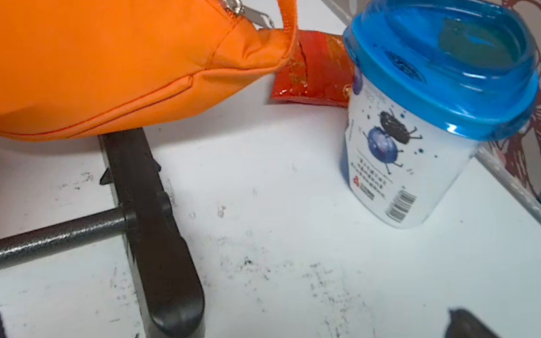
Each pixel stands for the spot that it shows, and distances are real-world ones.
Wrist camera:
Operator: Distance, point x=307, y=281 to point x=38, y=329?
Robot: ~5.4 inches
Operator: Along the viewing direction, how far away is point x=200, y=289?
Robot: ~8.4 inches
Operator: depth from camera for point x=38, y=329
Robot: ~8.5 inches
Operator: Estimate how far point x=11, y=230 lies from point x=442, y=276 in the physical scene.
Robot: ~9.5 inches
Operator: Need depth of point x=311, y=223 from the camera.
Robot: ~11.0 inches
